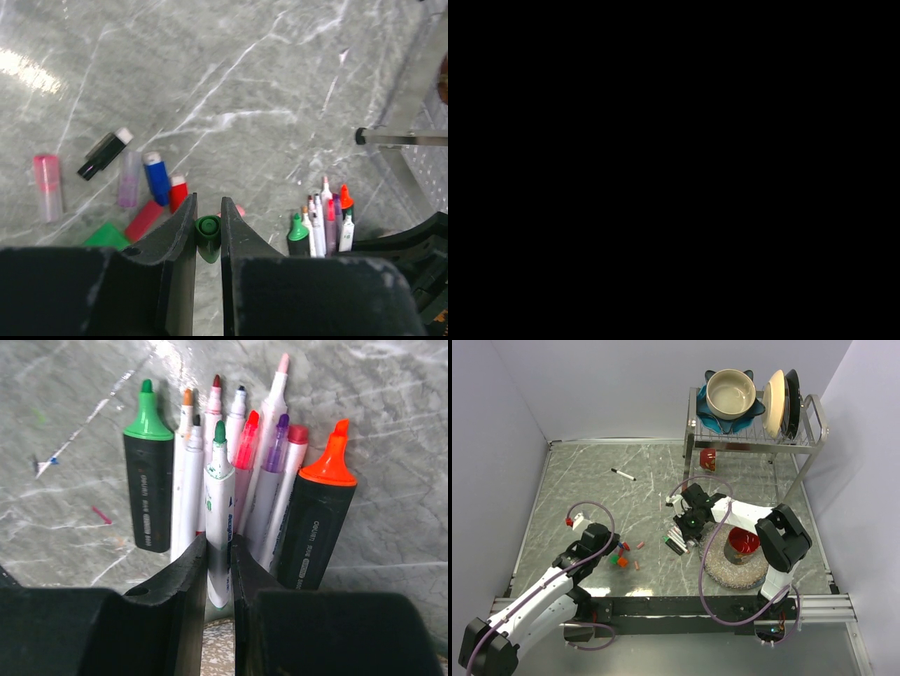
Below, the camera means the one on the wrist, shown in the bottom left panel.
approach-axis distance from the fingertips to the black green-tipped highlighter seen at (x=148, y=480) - 0.023 m.
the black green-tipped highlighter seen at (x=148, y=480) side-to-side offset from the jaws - Left 0.038 m.
